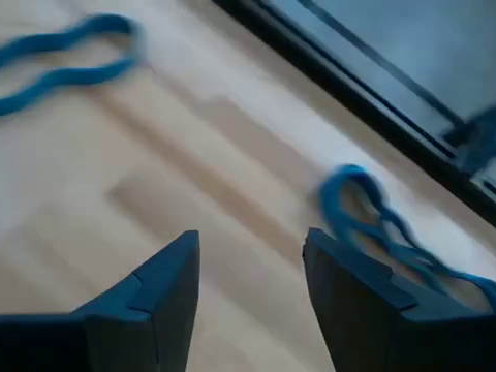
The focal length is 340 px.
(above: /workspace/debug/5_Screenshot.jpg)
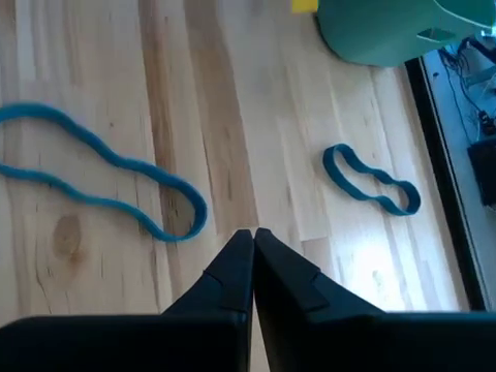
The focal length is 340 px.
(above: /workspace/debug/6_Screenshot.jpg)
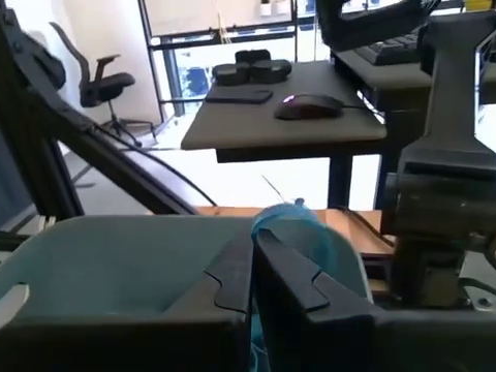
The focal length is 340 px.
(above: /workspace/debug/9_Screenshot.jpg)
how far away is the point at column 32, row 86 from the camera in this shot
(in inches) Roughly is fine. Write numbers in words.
Ten inches
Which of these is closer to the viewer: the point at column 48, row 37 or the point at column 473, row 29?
The point at column 473, row 29
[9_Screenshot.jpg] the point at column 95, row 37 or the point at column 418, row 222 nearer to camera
The point at column 418, row 222
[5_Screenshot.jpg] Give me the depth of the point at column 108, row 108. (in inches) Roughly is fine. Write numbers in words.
Nine inches
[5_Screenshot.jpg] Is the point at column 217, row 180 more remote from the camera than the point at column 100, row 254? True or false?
True
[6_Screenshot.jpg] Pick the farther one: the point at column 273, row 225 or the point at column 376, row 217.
The point at column 376, row 217
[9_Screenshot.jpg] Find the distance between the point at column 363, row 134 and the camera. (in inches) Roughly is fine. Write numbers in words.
Twenty-three inches
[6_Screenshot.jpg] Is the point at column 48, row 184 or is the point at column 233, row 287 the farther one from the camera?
The point at column 48, row 184
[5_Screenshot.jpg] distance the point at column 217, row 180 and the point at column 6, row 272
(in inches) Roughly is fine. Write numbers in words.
Five inches
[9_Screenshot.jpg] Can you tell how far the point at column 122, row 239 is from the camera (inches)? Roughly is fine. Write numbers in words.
Twelve inches
